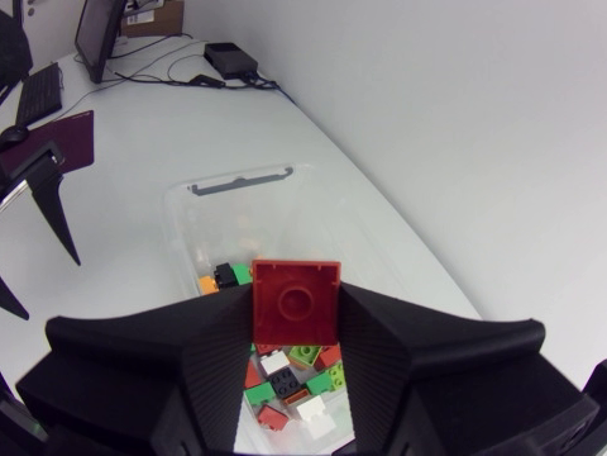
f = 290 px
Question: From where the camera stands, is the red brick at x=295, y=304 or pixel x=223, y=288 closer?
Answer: The red brick at x=295, y=304

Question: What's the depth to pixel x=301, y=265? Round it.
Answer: Roughly 4 inches

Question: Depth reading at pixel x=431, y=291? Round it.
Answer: Roughly 19 inches

